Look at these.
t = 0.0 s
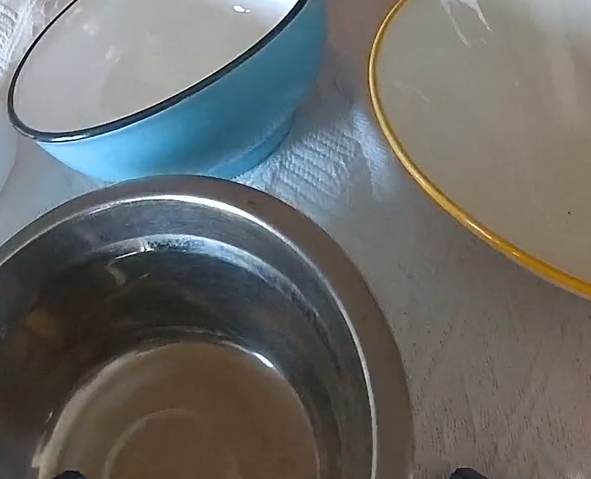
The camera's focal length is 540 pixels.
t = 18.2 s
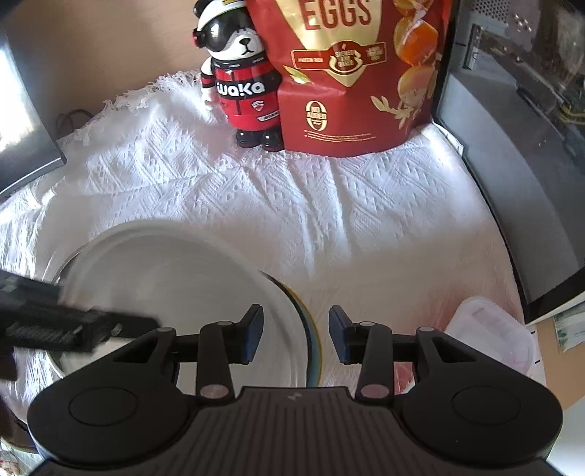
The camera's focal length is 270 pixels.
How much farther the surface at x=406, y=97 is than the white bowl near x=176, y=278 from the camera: 13.7 cm.
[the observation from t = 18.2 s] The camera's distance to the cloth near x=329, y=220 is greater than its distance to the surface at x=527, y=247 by 11.2 cm.
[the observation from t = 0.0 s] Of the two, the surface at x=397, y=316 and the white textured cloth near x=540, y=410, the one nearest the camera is the white textured cloth near x=540, y=410.
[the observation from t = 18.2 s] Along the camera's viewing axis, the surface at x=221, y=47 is 23.6 cm out.
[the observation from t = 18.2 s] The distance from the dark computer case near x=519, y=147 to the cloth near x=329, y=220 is 25.5 cm.
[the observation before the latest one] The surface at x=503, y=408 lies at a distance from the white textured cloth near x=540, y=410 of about 1.3 cm.
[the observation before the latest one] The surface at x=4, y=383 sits 15.3 cm from the camera.
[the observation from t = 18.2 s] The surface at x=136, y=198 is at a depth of 37.5 cm.
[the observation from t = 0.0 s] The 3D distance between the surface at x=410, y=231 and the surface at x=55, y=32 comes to 19.1 cm.
